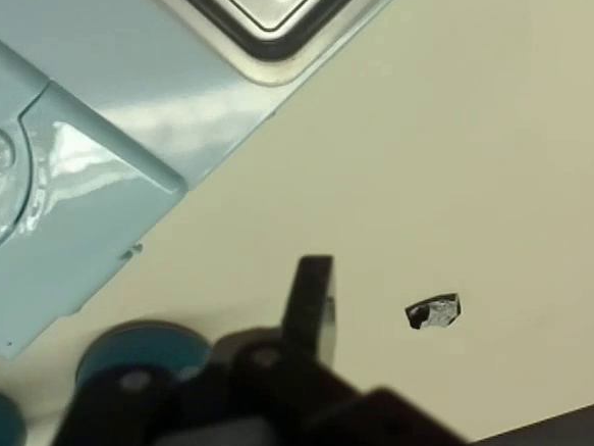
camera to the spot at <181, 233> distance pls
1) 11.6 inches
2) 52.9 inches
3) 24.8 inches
3
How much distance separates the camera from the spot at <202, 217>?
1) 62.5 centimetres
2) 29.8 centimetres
1
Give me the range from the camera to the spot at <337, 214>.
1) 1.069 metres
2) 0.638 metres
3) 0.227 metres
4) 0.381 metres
2
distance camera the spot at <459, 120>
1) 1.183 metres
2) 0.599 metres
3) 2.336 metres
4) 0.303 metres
2
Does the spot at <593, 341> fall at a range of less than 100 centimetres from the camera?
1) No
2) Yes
2
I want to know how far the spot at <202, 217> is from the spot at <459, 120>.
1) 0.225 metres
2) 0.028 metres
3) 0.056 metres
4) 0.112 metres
1
